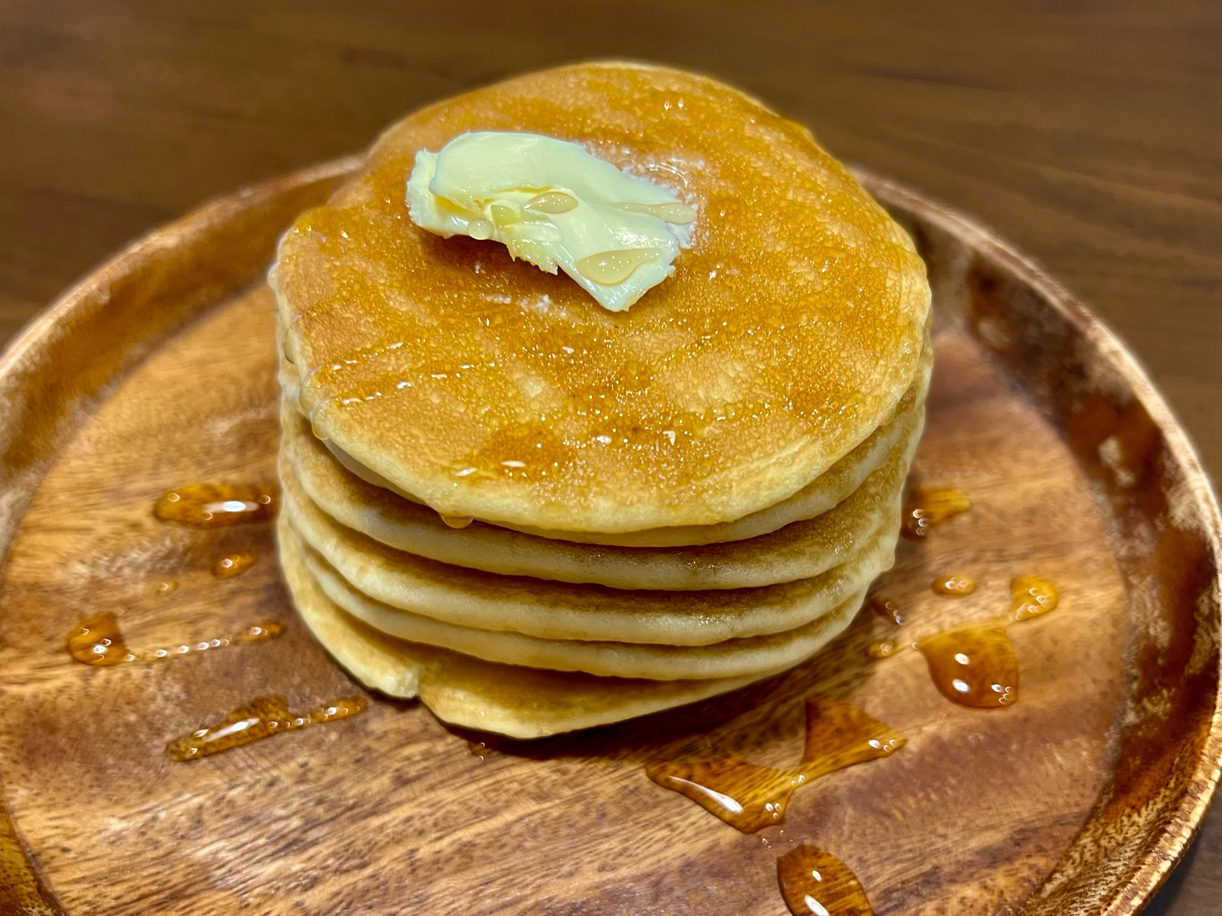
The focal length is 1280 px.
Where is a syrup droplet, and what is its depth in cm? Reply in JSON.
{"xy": [770, 784], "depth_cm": 23.1}
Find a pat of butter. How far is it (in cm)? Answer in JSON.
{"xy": [553, 209], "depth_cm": 22.7}
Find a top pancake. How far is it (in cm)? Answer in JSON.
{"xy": [590, 371], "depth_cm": 21.8}
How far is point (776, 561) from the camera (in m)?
0.227
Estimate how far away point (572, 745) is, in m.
0.239
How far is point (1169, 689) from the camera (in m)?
0.237
